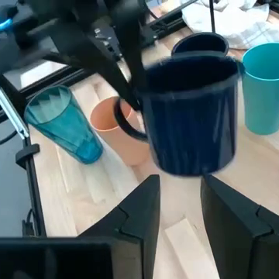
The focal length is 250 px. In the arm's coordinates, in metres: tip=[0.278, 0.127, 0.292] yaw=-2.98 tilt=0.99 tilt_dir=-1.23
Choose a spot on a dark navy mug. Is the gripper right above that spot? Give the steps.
Dark navy mug: at (194, 116)
Going straight down, the gripper lands at: (223, 275)
Gap right in the image ≈ 0.002 m
Gap up in the image ≈ 0.083 m
Image right, in the arm's axes = (cos(yaw), sin(yaw)) = (cos(-2.98), sin(-2.98)) = (-0.987, -0.161)
Image up, in the arm's axes = (-sin(yaw), cos(yaw)) = (0.161, -0.987)
Move = gap right × image right + gap up × image up = 0.002 × (-0.987, -0.161) + 0.083 × (0.161, -0.987) = (0.011, -0.082) m
New position = tip + move = (0.278, 0.127) + (0.011, -0.082) = (0.289, 0.045) m
Distance to move = √(0.011² + (-0.082)²) = 0.083 m
Lined up (within 0.02 m)? 0.083 ≥ 0.02, so no
